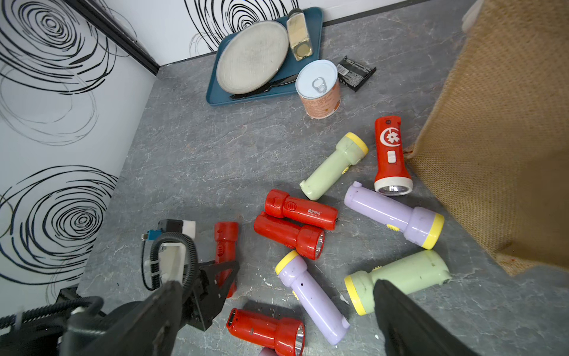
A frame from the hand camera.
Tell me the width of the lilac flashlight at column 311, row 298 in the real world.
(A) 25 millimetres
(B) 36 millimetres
B
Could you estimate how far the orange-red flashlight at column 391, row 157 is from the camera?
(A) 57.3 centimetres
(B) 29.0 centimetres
B
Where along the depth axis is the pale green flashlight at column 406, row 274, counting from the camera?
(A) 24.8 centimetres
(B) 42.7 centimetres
A
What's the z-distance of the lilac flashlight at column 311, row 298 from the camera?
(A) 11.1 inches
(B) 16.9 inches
A
